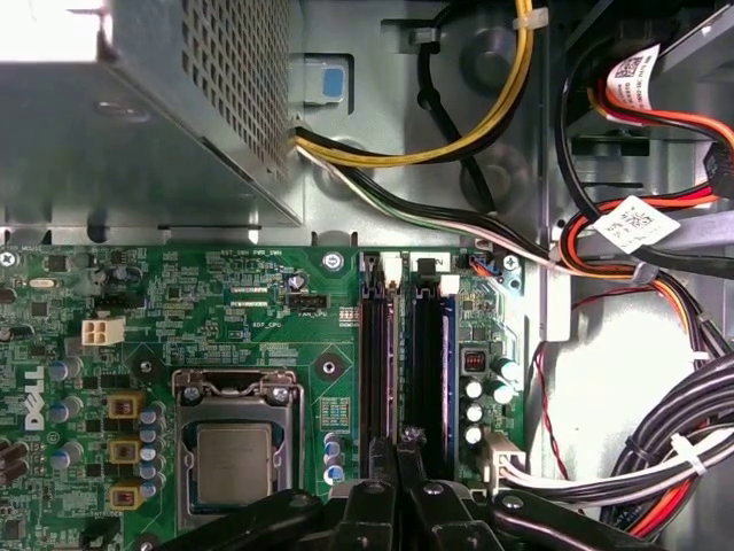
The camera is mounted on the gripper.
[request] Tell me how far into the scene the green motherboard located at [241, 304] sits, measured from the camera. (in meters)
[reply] About 0.186 meters
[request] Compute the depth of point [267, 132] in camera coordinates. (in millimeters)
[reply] About 123 millimeters
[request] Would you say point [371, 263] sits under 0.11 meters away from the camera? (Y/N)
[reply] N
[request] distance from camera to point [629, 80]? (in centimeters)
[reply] About 12.9 centimeters
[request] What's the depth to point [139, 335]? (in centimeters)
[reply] About 18.6 centimeters
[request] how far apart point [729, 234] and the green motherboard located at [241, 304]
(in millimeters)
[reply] About 159 millimeters
